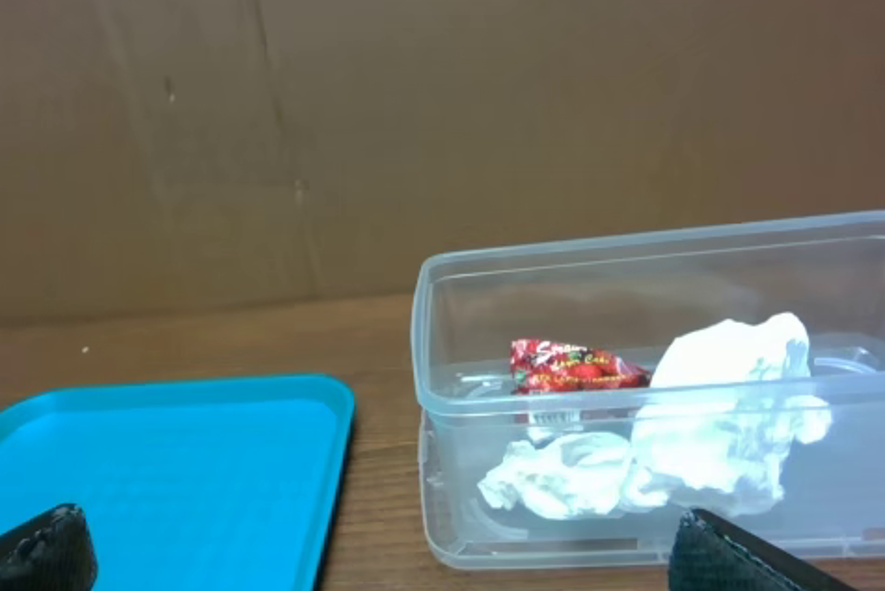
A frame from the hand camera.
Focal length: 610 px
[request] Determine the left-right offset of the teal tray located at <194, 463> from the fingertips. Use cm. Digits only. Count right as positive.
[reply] -13
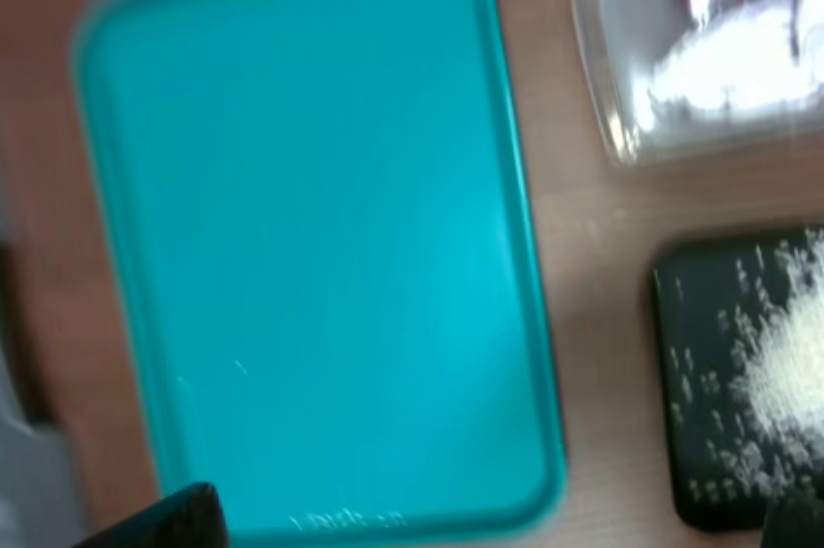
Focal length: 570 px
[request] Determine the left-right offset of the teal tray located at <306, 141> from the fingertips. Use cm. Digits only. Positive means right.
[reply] -13
